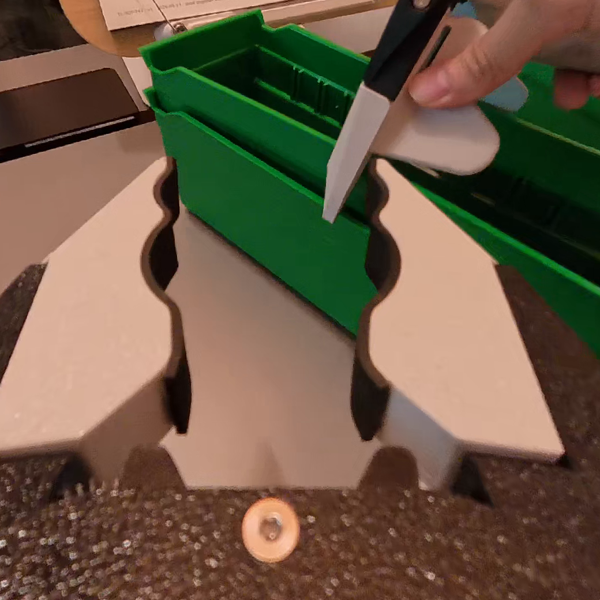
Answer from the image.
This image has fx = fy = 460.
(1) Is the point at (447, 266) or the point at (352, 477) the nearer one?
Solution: The point at (447, 266)
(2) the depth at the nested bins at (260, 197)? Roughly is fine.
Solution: 264 millimeters
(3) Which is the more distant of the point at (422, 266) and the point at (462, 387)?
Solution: The point at (422, 266)
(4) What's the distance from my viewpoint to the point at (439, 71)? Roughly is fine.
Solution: 167 millimeters
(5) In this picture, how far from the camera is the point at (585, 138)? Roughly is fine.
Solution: 407 millimeters
